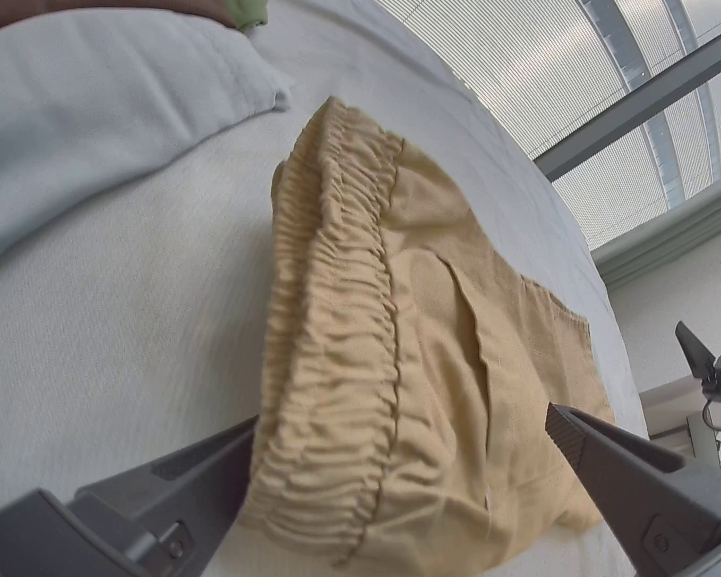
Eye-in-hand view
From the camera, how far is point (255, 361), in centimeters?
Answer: 11 centimeters
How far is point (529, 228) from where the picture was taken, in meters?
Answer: 0.41 meters
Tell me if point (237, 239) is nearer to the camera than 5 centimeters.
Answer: no
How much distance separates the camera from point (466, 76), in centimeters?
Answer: 90 centimeters
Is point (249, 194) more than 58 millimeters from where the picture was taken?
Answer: yes
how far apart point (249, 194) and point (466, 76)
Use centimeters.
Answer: 122 centimeters
